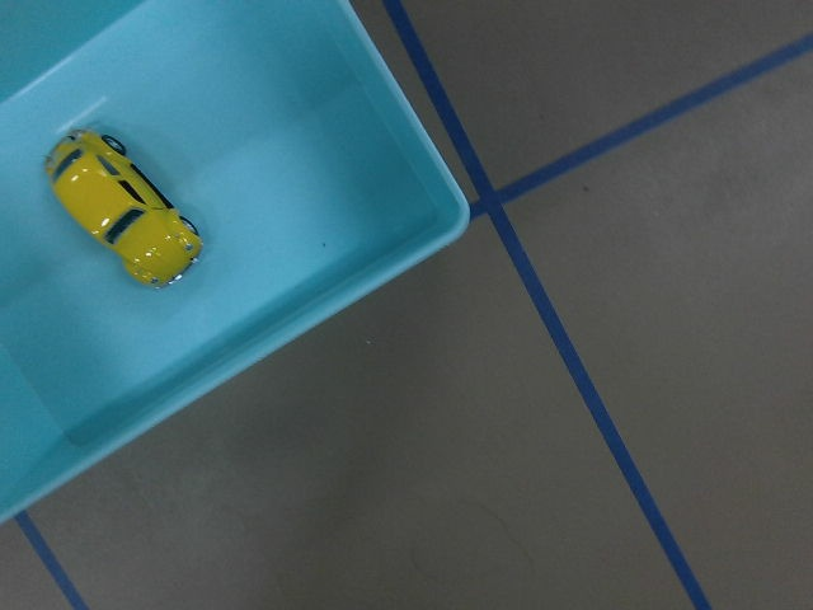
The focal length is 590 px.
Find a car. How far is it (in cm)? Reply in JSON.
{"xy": [97, 183], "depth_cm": 35.7}
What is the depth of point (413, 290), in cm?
39.3
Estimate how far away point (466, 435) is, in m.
0.404
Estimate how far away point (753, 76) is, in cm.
36.7
